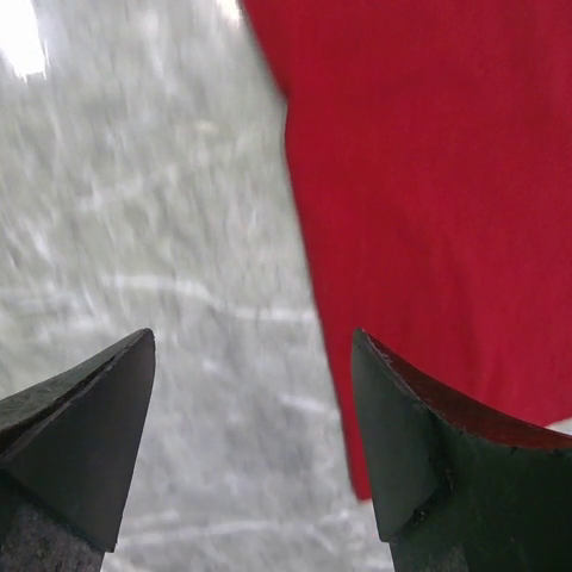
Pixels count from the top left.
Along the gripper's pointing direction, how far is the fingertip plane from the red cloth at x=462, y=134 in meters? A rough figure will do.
around 0.11 metres
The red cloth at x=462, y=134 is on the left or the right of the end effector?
right
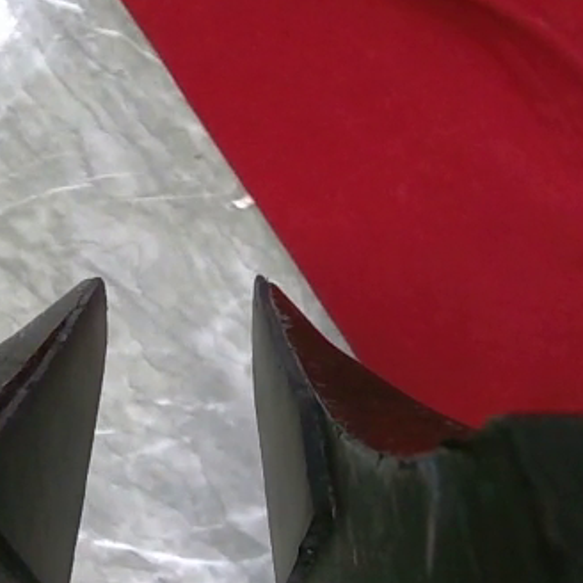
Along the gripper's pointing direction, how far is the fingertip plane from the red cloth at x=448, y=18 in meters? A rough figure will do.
around 0.10 metres
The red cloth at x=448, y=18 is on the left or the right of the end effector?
right
